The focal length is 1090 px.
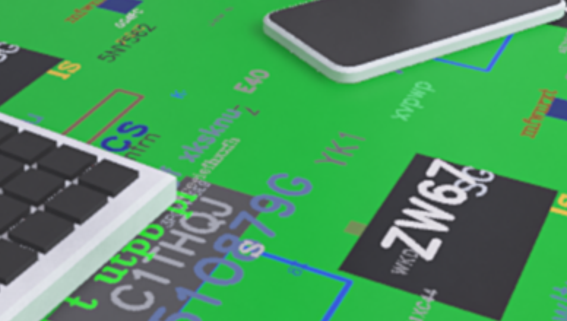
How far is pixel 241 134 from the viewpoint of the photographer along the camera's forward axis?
44.7 cm

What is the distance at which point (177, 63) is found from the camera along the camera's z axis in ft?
1.628

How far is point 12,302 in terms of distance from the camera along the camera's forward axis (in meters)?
0.333

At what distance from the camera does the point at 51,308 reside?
1.143 feet

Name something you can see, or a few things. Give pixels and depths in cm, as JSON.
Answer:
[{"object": "phone", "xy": [411, 19], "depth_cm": 52.4}]

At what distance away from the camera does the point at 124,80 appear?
48.1 centimetres

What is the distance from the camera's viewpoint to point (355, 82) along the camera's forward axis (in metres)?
0.486

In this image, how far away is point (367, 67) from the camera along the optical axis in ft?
1.590

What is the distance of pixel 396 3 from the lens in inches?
21.22
